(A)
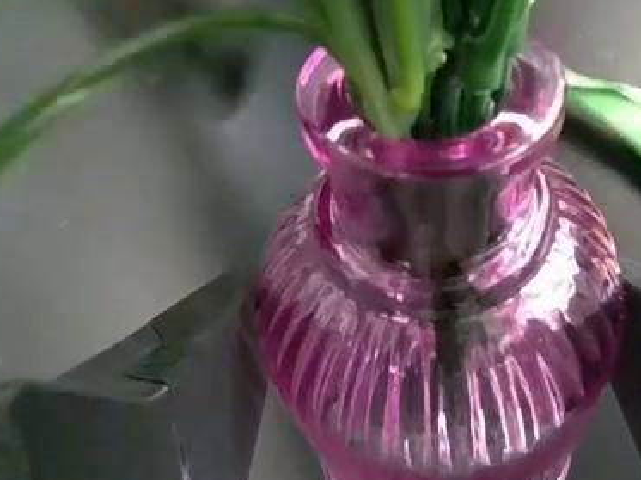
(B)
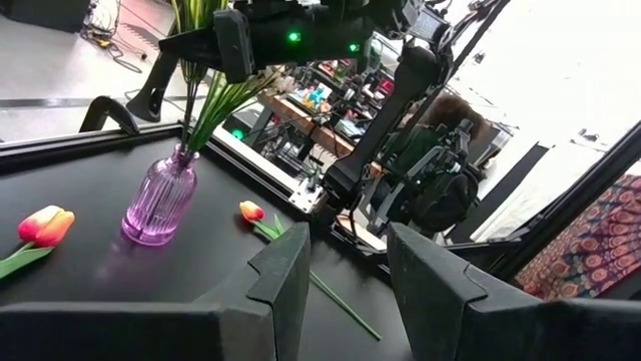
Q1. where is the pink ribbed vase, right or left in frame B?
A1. Left.

